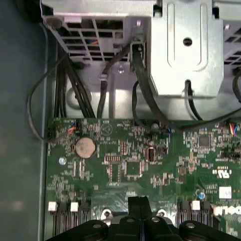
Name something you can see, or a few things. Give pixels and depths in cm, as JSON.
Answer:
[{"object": "grey perforated sheet-metal drive cage", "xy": [185, 55], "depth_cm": 12.8}]

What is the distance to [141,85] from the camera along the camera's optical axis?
138 mm

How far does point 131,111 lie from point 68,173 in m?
0.093

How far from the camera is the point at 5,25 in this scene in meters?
0.137

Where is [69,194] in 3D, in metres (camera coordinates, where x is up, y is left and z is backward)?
(-0.075, 0.051, -0.200)

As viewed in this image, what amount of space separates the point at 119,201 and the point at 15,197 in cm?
9.6

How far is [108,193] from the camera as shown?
0.663 feet

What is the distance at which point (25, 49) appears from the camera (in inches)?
6.43

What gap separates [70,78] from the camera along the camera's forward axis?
0.218 meters

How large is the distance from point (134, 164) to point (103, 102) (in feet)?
0.247

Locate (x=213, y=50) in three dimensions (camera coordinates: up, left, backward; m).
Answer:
(0.046, -0.061, -0.128)

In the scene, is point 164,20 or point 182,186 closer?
point 164,20

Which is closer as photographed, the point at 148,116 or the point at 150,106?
the point at 150,106

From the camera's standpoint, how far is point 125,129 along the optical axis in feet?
0.679

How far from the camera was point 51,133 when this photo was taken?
20.0 centimetres

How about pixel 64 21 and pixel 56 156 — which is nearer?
pixel 64 21

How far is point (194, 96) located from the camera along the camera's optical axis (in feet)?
0.418

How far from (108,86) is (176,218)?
0.516ft
